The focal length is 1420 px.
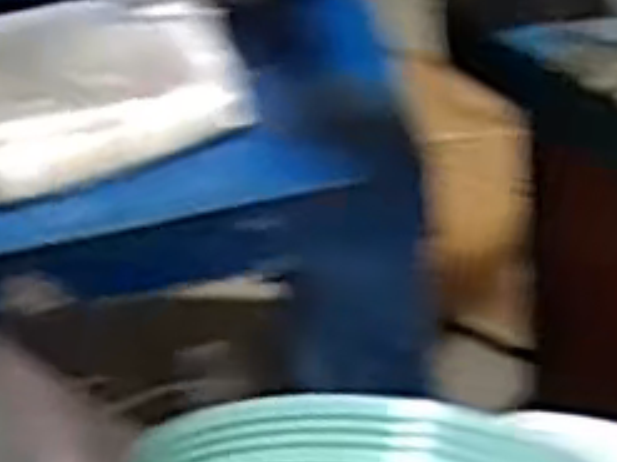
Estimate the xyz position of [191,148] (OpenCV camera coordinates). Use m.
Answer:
(-0.052, -0.037, 0.634)

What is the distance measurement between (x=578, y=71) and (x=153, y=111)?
265 mm

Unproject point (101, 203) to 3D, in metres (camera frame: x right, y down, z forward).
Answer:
(-0.090, -0.012, 0.623)

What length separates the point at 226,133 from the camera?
0.64 metres

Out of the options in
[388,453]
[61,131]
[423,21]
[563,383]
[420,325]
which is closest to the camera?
[388,453]

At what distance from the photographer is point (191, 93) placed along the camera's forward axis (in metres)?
0.63

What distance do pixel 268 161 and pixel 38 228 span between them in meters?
0.11

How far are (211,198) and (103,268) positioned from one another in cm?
5.7

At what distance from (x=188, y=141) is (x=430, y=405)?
0.26 m

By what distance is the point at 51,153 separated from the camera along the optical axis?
61.8cm

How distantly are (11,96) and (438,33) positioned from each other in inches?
12.69

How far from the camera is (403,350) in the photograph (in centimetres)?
69.5

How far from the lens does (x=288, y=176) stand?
655 millimetres

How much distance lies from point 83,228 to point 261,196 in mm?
83

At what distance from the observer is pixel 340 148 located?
660 millimetres

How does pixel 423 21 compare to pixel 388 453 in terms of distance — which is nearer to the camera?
pixel 388 453

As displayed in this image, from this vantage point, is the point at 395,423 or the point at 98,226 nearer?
the point at 395,423

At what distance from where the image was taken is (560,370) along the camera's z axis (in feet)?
3.20

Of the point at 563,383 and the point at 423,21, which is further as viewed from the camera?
the point at 563,383

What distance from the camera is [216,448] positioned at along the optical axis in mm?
386

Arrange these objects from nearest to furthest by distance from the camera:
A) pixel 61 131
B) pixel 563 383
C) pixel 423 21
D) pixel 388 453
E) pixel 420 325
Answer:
pixel 388 453
pixel 61 131
pixel 420 325
pixel 423 21
pixel 563 383

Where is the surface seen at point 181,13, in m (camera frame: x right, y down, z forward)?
(-0.057, -0.097, 0.636)

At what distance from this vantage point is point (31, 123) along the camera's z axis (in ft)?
2.03
